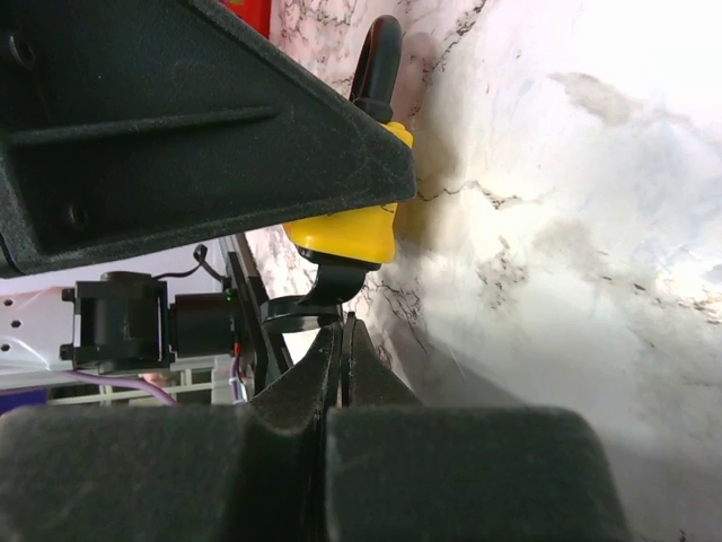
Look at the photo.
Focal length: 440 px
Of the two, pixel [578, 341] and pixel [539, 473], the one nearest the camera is pixel [539, 473].
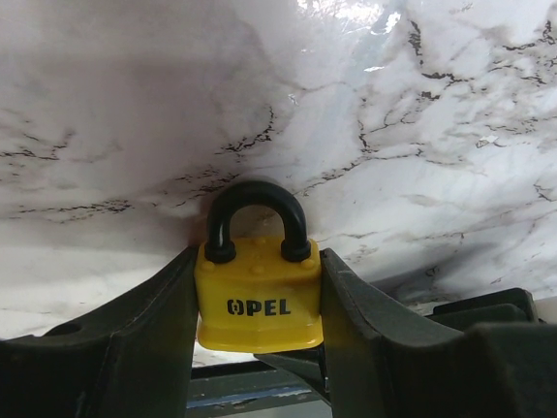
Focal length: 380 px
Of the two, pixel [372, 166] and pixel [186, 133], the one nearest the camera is pixel [186, 133].
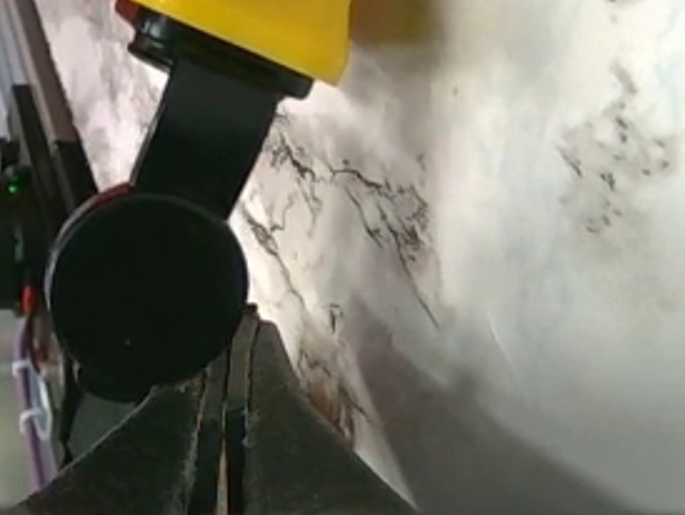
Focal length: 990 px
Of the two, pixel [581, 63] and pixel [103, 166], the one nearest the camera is pixel [581, 63].
